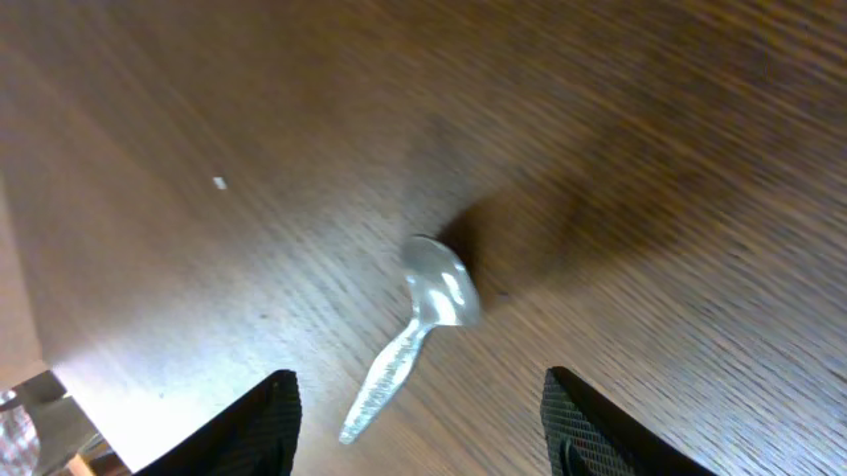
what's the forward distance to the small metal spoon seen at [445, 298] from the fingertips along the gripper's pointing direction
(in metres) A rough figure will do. 0.03 metres
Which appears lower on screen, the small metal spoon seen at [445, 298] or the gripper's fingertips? the gripper's fingertips
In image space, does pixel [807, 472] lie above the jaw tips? no
